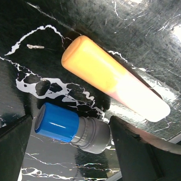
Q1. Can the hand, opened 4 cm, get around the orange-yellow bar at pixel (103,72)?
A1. Yep.

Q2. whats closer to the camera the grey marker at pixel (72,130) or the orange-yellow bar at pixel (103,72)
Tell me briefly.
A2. The nearer one is the orange-yellow bar.

